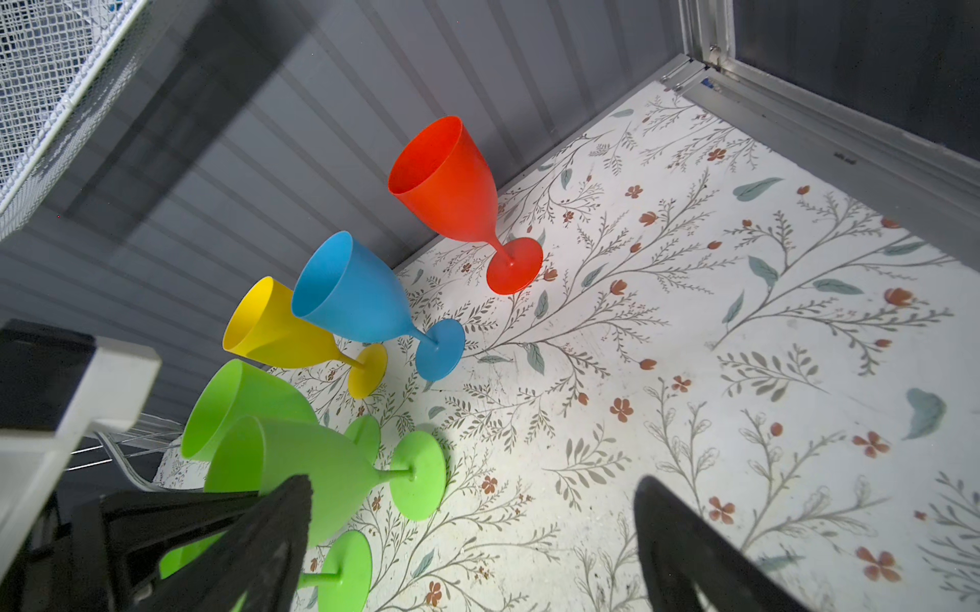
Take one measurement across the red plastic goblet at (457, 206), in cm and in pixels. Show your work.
Actual size ≈ 18.3 cm
Edges: (414, 138), (512, 293)
Size in the image = √((512 - 414)² + (293 - 138)²) = 183 px
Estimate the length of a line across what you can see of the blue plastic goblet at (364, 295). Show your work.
Actual size ≈ 18.5 cm
Edges: (305, 266), (464, 343)
Size in the image = √((464 - 305)² + (343 - 266)²) = 177 px
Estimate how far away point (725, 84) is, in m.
0.384
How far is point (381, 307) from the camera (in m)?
0.308
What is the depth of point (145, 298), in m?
0.552
